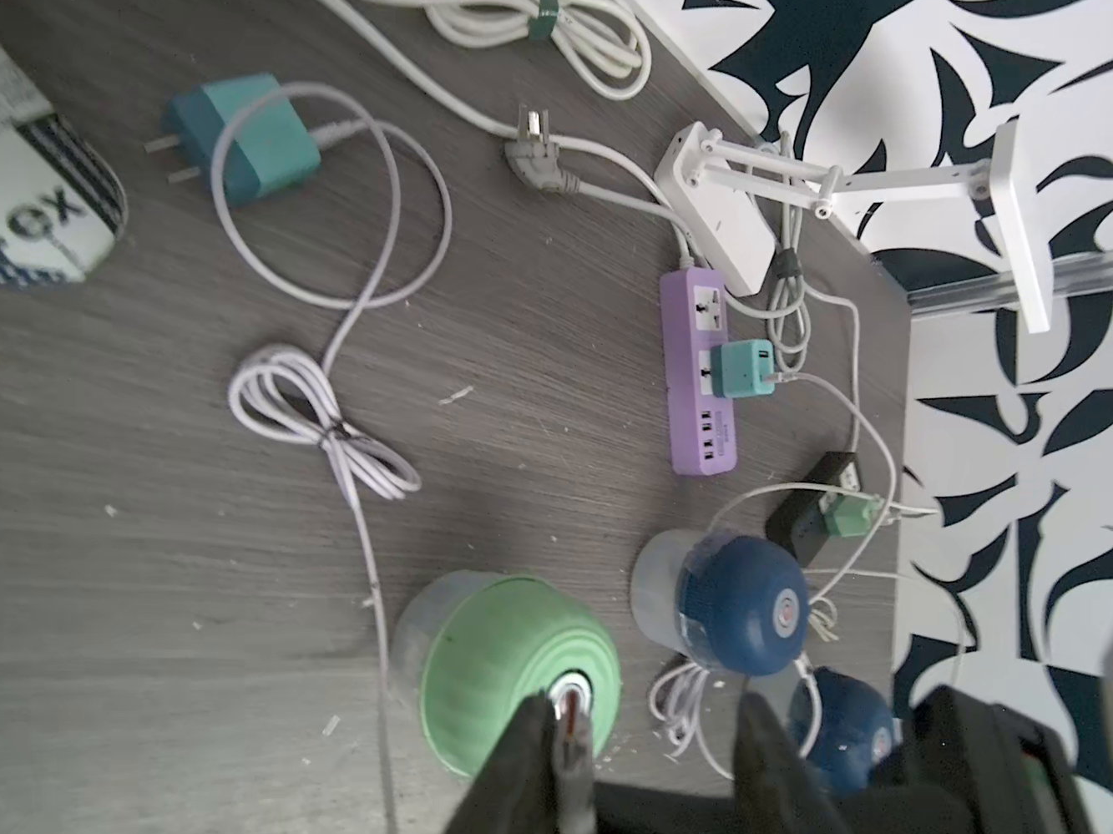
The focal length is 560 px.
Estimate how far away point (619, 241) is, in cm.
43.8
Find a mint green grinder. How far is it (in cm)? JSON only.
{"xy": [493, 638], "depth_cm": 24.1}
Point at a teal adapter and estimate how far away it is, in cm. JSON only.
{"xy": [744, 360], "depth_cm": 43.1}
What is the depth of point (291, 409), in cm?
27.7
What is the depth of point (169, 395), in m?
0.246
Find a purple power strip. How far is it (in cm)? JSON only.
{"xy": [694, 287], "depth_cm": 45.0}
